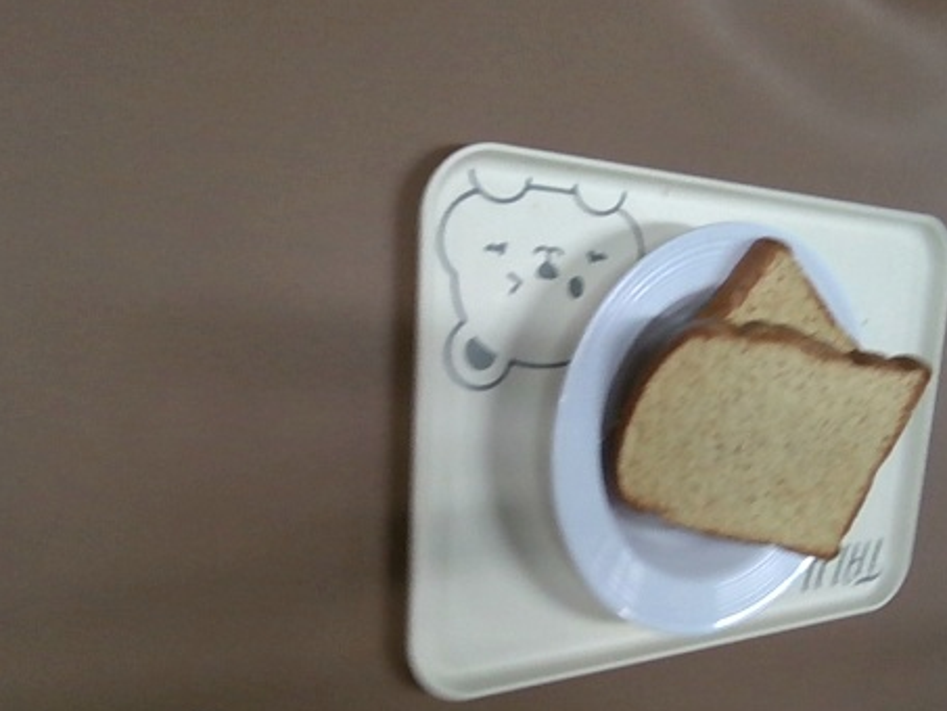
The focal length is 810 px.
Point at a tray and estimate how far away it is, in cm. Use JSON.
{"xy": [527, 233], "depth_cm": 39.2}
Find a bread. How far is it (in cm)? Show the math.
Position in the image: (755, 436)
Edge pixels: (736, 538), (790, 329)
Apparent size = √((790 − 736)² + (538 − 329)²) = 216 px
Real size ≈ 11.2 cm
Depth = focal length × real size / apparent size = 810 × 11.2 / 216 = 42.0 cm
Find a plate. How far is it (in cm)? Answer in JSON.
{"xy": [667, 578], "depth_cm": 45.3}
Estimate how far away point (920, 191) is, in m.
0.526
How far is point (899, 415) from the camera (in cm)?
40.4
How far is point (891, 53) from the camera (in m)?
0.491
